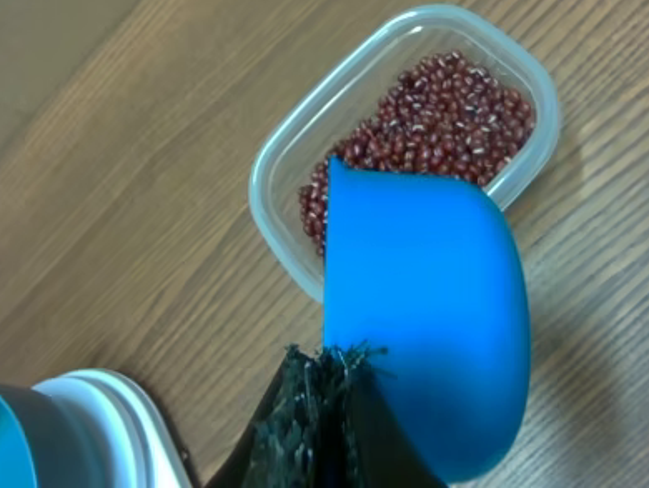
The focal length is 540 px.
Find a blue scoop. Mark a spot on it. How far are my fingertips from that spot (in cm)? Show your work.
Where the fingertips would meet: at (338, 383), depth ≈ 9.5 cm
Blue scoop: at (423, 263), depth ≈ 11.6 cm
Forward = object depth − fingertip depth = 11.6 − 9.5 = 2.1 cm
Right of the fingertips ≈ 1.8 cm
Down from the fingertips ≈ -1.8 cm
Distance = √(forward² + right² + down²) = √(2.1² + 1.8² + (-1.8)²) = 3.3 cm
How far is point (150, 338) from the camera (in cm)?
38.7
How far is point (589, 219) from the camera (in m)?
0.29
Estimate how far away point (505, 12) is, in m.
0.34
